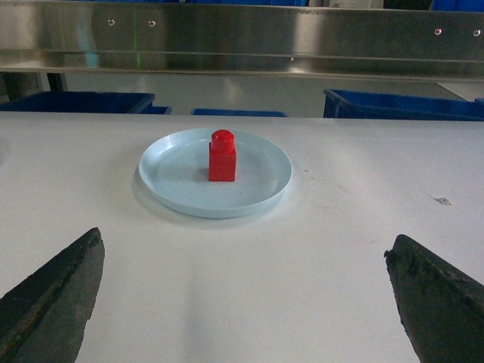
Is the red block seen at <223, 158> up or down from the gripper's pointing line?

down

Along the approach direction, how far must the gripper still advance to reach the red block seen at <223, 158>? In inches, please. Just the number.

10.3

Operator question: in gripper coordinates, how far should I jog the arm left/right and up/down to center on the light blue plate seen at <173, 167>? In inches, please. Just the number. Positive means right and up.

-2.6, -5.9

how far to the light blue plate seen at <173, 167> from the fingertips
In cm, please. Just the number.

33.3

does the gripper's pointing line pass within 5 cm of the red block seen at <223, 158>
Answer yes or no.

No.

